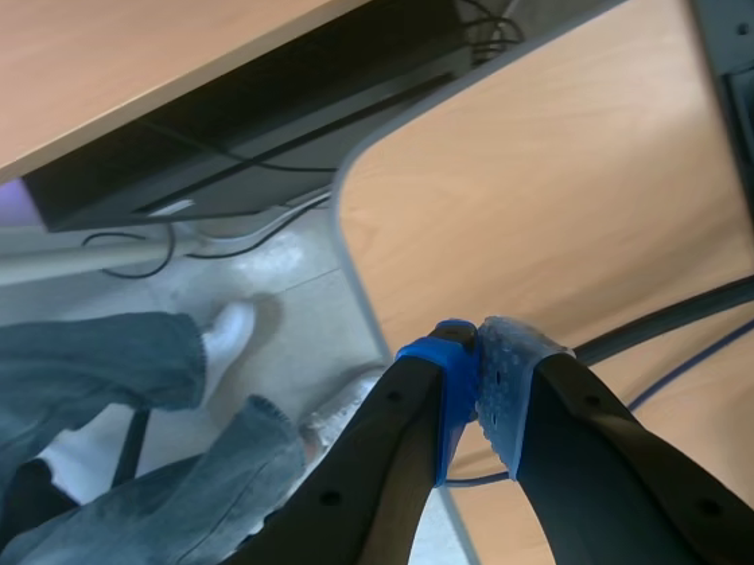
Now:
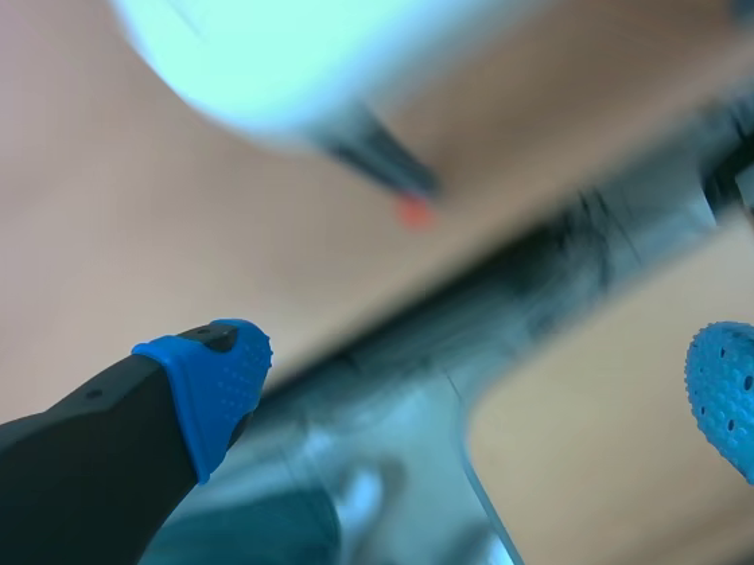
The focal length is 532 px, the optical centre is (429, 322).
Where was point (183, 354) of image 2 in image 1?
on the gripper
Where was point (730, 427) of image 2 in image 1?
on the gripper
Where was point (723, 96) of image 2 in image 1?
out of view
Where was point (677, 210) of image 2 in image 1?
out of view
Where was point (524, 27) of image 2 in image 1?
out of view
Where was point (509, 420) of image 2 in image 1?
[369, 151]
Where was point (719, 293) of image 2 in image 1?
[618, 16]
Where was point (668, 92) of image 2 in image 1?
out of view
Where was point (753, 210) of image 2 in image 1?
out of view
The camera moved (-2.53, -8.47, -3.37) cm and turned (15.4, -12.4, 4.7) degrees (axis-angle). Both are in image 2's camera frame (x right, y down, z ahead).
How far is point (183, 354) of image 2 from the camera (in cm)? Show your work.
Same point in image 1: it moves with the camera, so can't triangulate
Depth by eye ~ 8.8 cm
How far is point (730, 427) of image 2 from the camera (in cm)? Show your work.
Same point in image 1: it moves with the camera, so can't triangulate
Depth by eye ~ 9.7 cm
